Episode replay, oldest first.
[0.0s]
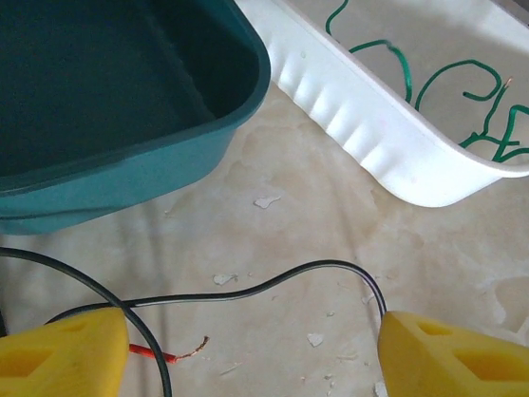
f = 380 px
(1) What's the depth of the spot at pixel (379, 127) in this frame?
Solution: 20.7 centimetres
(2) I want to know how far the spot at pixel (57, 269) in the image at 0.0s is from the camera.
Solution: 16.5 centimetres
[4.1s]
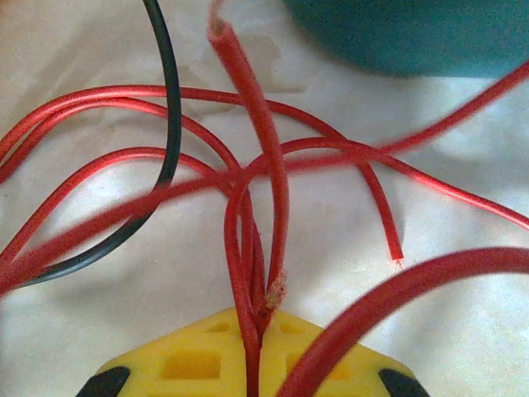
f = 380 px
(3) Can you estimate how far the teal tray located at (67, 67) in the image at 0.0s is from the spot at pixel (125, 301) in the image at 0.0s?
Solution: 14.8 centimetres
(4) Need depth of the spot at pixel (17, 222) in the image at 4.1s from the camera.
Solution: 9.9 centimetres
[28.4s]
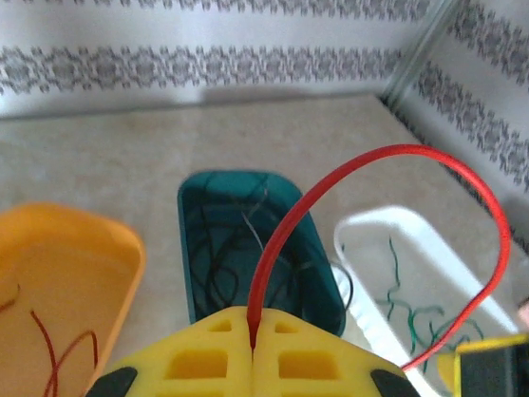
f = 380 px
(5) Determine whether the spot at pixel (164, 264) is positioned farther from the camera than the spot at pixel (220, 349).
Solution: Yes
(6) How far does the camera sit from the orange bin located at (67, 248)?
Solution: 41.7 centimetres
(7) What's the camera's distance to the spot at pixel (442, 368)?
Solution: 30.4 centimetres
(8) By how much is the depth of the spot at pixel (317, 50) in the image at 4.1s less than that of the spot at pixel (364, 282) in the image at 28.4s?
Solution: 38.0 centimetres
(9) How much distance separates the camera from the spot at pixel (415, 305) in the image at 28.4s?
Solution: 50.4 centimetres
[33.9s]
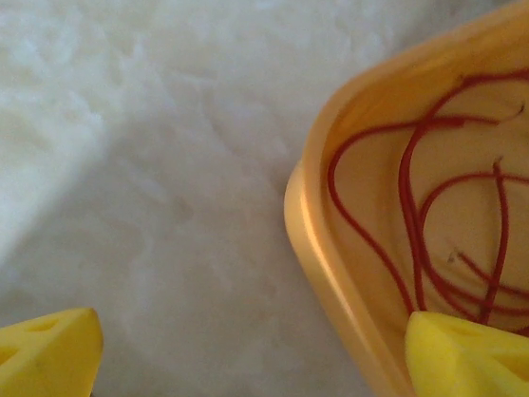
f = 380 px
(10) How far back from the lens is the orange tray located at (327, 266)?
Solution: 11.9 centimetres
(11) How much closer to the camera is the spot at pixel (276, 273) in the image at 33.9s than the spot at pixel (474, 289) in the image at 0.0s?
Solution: 4.8 centimetres
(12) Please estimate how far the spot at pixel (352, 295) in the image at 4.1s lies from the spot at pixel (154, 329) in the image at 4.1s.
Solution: 5.4 centimetres
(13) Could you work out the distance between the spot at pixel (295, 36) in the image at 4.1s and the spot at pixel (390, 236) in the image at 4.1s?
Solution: 7.4 centimetres
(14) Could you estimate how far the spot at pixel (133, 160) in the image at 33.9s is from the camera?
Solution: 17.1 centimetres
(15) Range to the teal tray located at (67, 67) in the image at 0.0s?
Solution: 22.0 centimetres
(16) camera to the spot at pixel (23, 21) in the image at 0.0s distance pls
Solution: 22.8 centimetres
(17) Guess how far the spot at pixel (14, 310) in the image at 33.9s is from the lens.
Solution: 14.9 centimetres
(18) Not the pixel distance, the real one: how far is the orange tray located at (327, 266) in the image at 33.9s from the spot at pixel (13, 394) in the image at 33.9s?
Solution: 8.6 centimetres
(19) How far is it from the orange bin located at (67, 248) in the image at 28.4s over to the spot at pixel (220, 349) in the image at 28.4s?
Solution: 40.9 centimetres
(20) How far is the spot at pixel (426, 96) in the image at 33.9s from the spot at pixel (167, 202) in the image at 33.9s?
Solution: 15.0 centimetres
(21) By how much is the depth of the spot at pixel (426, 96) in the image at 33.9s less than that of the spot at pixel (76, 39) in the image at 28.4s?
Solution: 30.2 centimetres
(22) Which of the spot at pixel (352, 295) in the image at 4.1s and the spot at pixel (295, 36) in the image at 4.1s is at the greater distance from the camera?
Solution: The spot at pixel (295, 36) in the image at 4.1s
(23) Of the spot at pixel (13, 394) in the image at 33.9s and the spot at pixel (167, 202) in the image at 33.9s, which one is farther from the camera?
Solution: The spot at pixel (167, 202) in the image at 33.9s
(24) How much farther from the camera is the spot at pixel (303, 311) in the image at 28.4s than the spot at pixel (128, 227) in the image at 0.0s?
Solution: 26.5 centimetres
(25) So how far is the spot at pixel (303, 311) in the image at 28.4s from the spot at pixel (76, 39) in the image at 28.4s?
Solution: 48.0 centimetres
